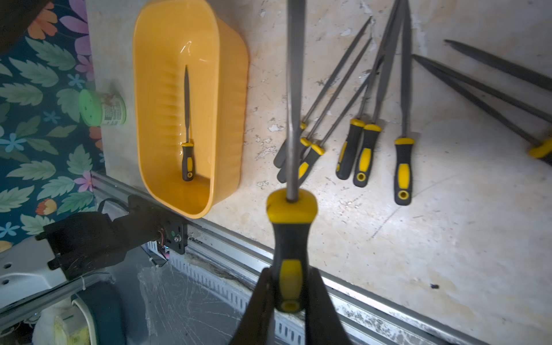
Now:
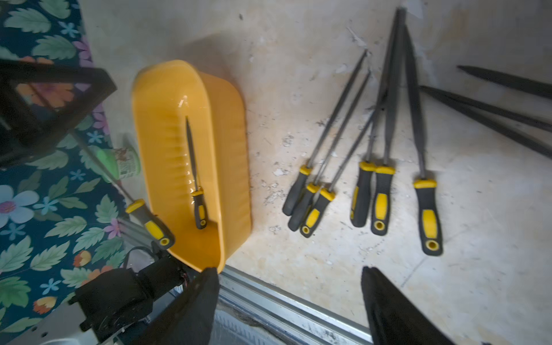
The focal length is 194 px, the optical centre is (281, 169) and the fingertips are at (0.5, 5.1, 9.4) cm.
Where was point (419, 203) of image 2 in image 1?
[397, 159]
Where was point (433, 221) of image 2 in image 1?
[406, 174]
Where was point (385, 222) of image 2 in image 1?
[366, 175]
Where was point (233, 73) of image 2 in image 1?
[242, 26]
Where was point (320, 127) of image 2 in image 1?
[319, 86]
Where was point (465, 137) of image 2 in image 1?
[442, 103]
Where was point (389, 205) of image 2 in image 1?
[371, 161]
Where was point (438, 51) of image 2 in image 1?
[431, 25]
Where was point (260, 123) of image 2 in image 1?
[262, 78]
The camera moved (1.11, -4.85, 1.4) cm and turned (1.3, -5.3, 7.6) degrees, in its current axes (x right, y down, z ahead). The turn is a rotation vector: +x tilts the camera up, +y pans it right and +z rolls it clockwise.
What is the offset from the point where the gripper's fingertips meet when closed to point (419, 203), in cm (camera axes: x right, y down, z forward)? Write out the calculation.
In image 1: (397, 159)
Lens distortion: small
Without the rotation = (397, 159) rotated by (-1.3, 5.3, -7.6) degrees = (420, 146)
Parallax in y = 146 - 203 = -57 px
Pixels from centre = 146 - 169 = -23 px
Depth = (focal length × move down - pixels from centre × move ahead) / parallax = (194 × (-4.85) - (-23) × 1.4) / (-57) = (-940.9 - (-32.2)) / (-57) = -908.7 / (-57) = 15.9 cm
Right of the camera ≈ 11.4 cm
Down from the camera ≈ 2.6 cm
Offset = (right, down, depth) - fingertips = (11.4, 2.6, 15.9) - (0.5, 5.1, 9.4) = (10.9, -2.5, 6.5) cm
Would the fingertips close on that exact spot? no
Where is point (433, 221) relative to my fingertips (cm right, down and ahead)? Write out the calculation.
In image 1: (406, 174)
Lens distortion: small
Without the rotation = (406, 174) rotated by (-1.3, 5.3, -7.6) degrees = (433, 160)
Parallax in y = 160 - 221 = -61 px
Pixels from centre = 160 - 169 = -9 px
Depth = (focal length × move down - pixels from centre × move ahead) / parallax = (194 × (-4.85) - (-9) × 1.4) / (-61) = (-940.9 - (-12.6)) / (-61) = -928.3 / (-61) = 15.2 cm
Right of the camera ≈ 11.9 cm
Down from the camera ≈ 3.8 cm
Offset = (right, down, depth) - fingertips = (11.9, 3.8, 15.2) - (0.5, 5.1, 9.4) = (11.4, -1.3, 5.8) cm
Would the fingertips close on that exact spot? no
